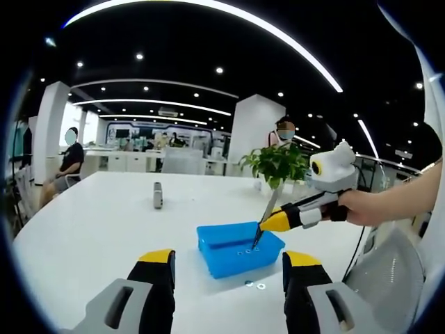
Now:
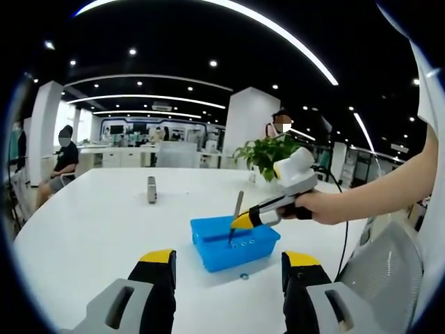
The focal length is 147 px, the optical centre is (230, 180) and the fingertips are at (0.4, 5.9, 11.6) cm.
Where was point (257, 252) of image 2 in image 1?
[262, 259]
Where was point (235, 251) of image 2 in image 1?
[240, 258]
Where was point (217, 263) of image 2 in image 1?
[223, 270]
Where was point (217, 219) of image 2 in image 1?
[223, 227]
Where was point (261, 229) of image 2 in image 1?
[266, 236]
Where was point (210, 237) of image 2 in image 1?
[216, 244]
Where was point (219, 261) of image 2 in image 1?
[224, 268]
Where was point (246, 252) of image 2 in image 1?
[251, 260]
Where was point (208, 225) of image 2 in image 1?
[215, 232]
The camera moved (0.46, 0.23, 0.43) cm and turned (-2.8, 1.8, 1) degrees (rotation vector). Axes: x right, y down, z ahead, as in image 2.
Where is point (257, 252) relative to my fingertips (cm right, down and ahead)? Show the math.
Match in image 1: (262, 259)
Lens distortion: too large to triangulate
Depth ~ 26.7 cm
Right of the camera ~ 5.5 cm
Down from the camera ~ 14.3 cm
Offset = (right, down, depth) - fingertips = (5.5, 14.3, 26.7) - (0.4, 5.9, 11.6) = (5.1, 8.4, 15.1) cm
If I closed now, would that point be between the fingertips? no
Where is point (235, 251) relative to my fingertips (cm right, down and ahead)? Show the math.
Match in image 1: (240, 258)
Lens distortion: small
With the camera's turn undone = (240, 258) rotated by (2.8, -1.8, -1) degrees = (236, 249)
Parallax in y = 249 - 251 = -2 px, too small to triangulate
Depth ~ 23.2 cm
Right of the camera ~ 0.9 cm
Down from the camera ~ 12.1 cm
Offset = (right, down, depth) - fingertips = (0.9, 12.1, 23.2) - (0.4, 5.9, 11.6) = (0.5, 6.2, 11.6) cm
If I closed now, would that point be between the fingertips? no
